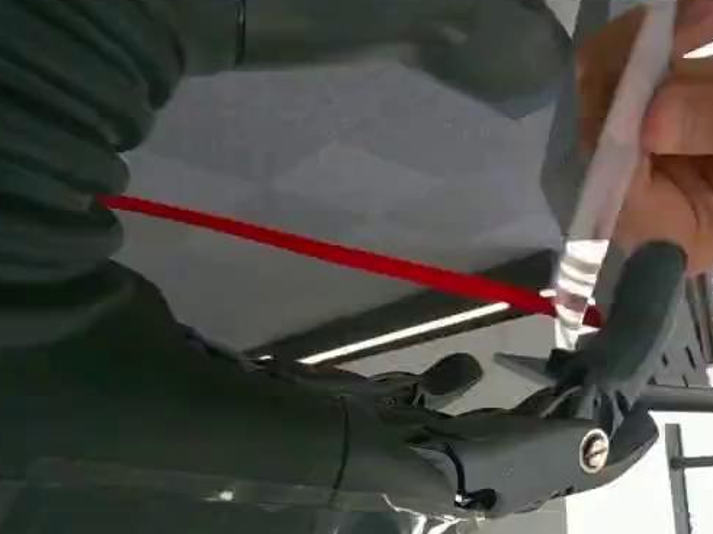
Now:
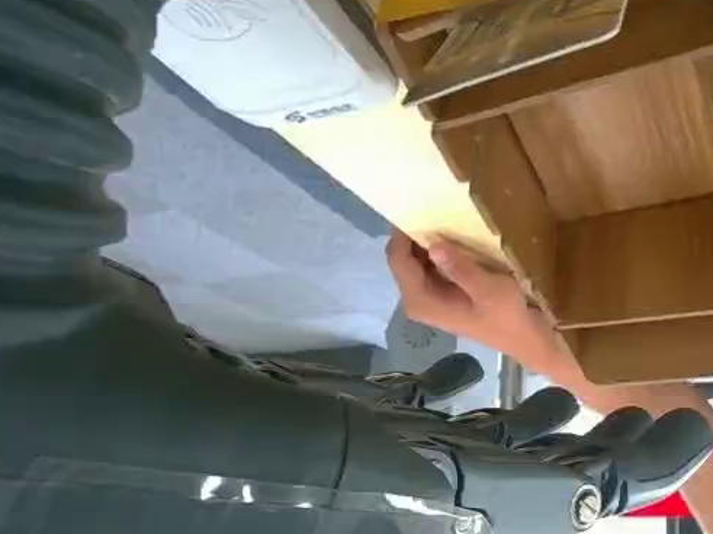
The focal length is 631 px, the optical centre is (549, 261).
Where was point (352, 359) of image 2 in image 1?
[533, 267]
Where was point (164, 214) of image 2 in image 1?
[327, 146]
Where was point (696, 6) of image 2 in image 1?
out of view
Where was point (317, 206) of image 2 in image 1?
[455, 99]
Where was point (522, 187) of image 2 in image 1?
out of view
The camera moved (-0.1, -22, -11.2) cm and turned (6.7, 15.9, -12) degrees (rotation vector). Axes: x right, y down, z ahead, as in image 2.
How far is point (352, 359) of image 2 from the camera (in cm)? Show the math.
Same point in image 1: (533, 267)
Lens distortion: small
With the camera's turn undone = (533, 267) rotated by (-6.7, -15.9, 12) degrees = (343, 320)
Shift in y = 320 − 359 = -39 px
Pixels from centre = 320 − 261 = 59 px
Depth = (focal length × move down − pixels from centre × move ahead) / shift = (631 × (-22) − 59 × (-11.2)) / (-39) = (-13882 − (-660.8)) / (-39) = -13221.2 / (-39) = 339.0 cm
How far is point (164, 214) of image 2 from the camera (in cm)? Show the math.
Same point in image 1: (327, 146)
Lens distortion: small
With the camera's turn undone = (327, 146) rotated by (-6.7, -15.9, 12) degrees = (138, 141)
Shift in y = 141 − 214 = -73 px
Pixels from centre = 141 − 261 = -120 px
Depth = (focal length × move down − pixels from centre × move ahead) / shift = (631 × (-22) − (-120) × (-11.2)) / (-73) = (-13882 − 1344) / (-73) = -15226 / (-73) = 208.6 cm
